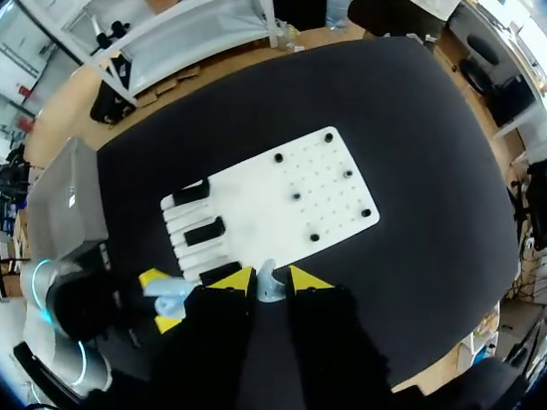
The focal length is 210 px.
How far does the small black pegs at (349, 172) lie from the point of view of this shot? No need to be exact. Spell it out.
Two hundred eighty-one millimetres.

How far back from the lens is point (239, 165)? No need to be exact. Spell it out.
Three hundred one millimetres.

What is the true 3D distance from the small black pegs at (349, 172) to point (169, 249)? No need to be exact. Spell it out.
Two hundred ninety-three millimetres.

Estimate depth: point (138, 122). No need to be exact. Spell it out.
Three hundred forty-two millimetres.

